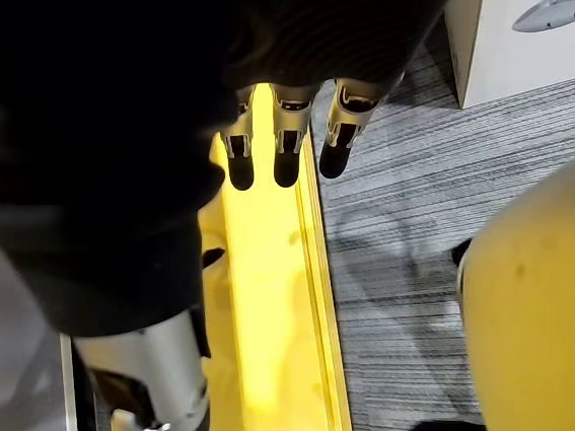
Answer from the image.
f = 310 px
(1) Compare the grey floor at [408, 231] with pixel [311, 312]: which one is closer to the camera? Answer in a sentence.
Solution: That would be pixel [311, 312].
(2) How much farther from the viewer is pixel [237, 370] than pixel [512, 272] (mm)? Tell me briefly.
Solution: Around 275 millimeters, I think.
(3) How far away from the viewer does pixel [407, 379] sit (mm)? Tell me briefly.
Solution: 564 millimeters or so.
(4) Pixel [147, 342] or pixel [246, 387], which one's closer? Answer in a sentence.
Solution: Pixel [147, 342] is closer to the camera.
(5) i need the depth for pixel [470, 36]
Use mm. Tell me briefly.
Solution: Roughly 403 millimeters.
